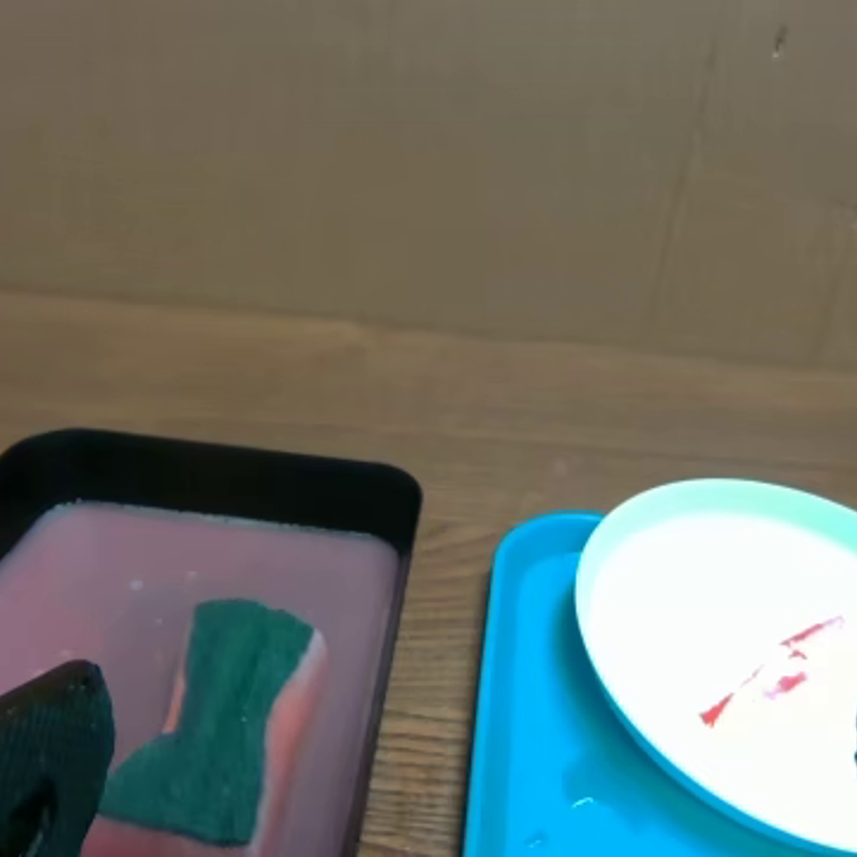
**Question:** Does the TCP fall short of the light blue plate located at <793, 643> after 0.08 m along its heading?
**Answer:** yes

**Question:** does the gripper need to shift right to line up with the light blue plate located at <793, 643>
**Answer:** yes

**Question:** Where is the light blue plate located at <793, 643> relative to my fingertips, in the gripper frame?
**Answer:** 0.132 m right, 0.156 m down and 0.187 m forward

